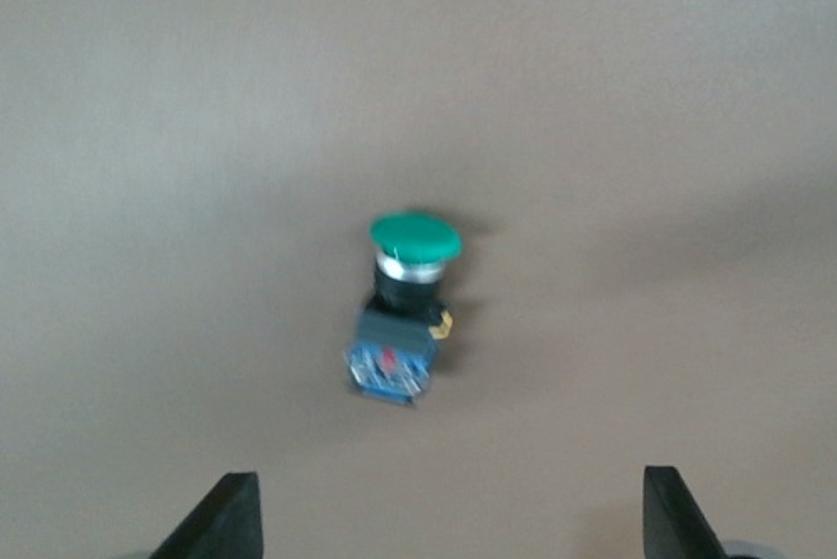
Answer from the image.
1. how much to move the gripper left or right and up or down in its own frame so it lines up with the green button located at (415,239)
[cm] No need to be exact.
Go 2 centimetres left and 5 centimetres up.
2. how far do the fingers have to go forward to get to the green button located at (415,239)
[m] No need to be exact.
Close to 0.11 metres.
